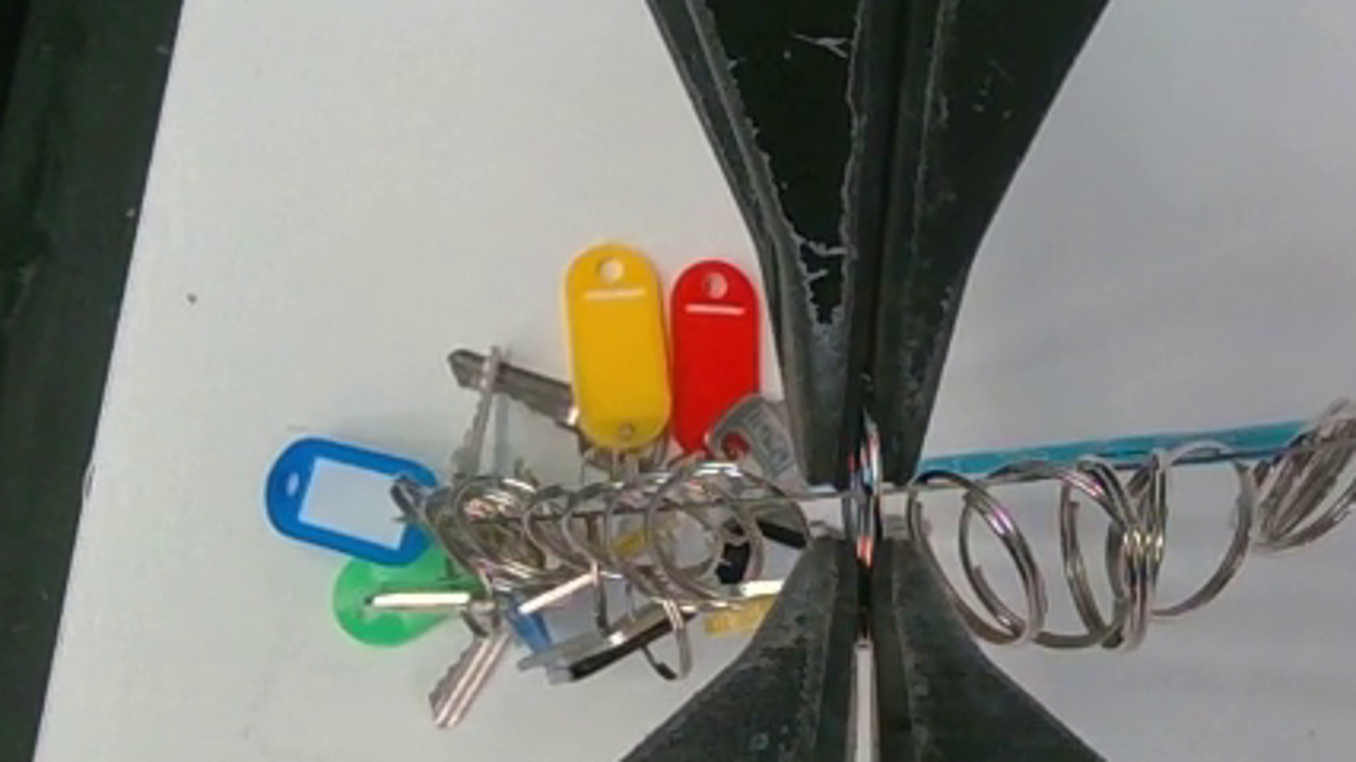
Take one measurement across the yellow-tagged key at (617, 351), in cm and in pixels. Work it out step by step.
True size ~ 5.0 cm
Endpoints: (607, 245), (627, 450)
Size in the image = sqrt((627 - 607)**2 + (450 - 245)**2) = 206 px
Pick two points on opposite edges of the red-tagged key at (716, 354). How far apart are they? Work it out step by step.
True size ~ 3.9 cm
Endpoints: (716, 261), (716, 420)
Size in the image = 420 - 261 = 159 px
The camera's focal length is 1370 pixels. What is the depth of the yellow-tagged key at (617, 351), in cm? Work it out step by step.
Distance from the camera = focal length * true size / size in the image = 1370 * 5.0 / 206 = 33.3 cm
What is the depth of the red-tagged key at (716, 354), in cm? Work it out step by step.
Distance from the camera = focal length * true size / size in the image = 1370 * 3.9 / 159 = 33.6 cm
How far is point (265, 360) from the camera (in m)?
0.302
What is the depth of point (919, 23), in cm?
11.5
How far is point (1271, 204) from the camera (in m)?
0.391
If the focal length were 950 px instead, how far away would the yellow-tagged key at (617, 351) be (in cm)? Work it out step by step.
Distance from the camera = focal length * true size / size in the image = 950 * 5.0 / 206 = 23.1 cm
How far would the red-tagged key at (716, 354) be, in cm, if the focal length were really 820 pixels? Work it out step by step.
Distance from the camera = focal length * true size / size in the image = 820 * 3.9 / 159 = 20.1 cm
